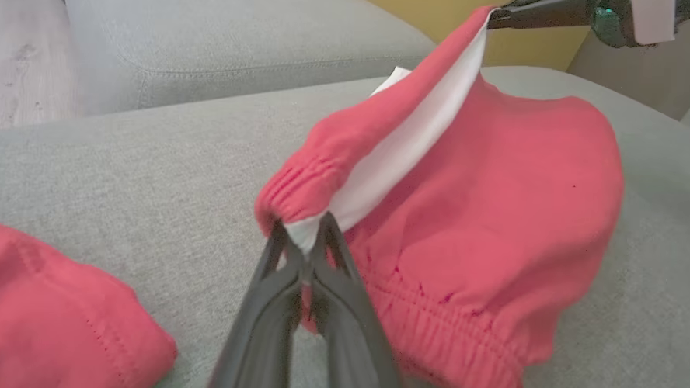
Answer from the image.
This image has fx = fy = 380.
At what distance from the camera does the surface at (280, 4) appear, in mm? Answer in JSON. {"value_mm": 597}
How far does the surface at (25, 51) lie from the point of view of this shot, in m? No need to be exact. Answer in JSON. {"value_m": 1.06}
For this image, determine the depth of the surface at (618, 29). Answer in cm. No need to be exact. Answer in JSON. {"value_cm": 26}
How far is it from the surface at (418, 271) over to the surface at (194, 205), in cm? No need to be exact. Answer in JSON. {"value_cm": 12}
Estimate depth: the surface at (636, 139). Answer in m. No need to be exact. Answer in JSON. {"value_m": 0.40}
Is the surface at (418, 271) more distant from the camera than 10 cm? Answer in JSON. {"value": true}
